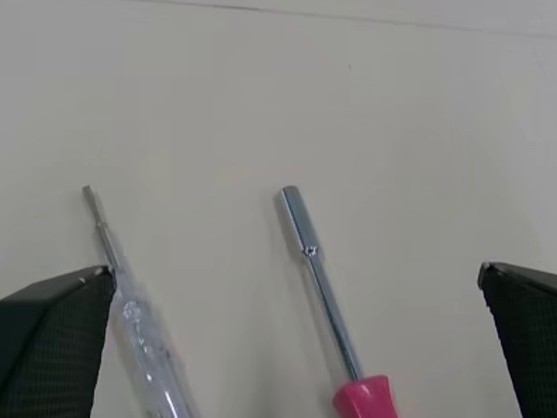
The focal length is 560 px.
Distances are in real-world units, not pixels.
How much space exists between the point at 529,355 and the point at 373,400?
100mm

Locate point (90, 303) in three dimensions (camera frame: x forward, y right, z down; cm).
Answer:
(8.7, -3.0, 1.5)

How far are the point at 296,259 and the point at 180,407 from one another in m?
0.074

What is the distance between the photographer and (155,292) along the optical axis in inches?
8.08

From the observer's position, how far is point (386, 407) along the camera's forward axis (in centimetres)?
17.6

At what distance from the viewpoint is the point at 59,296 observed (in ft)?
0.246

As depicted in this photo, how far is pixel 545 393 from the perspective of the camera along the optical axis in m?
0.081

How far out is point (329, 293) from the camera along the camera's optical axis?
0.208 metres

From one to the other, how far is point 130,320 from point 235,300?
0.040m

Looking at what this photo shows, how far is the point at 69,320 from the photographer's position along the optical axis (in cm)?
7.7

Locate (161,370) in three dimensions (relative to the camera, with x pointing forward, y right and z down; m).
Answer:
(0.190, -0.042, 0.057)

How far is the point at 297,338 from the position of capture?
0.675ft

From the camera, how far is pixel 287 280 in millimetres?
218

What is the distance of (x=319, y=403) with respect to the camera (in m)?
0.191

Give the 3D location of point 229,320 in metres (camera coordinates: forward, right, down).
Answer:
(0.205, -0.019, 0.042)

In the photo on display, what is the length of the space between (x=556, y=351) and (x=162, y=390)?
14.1 cm
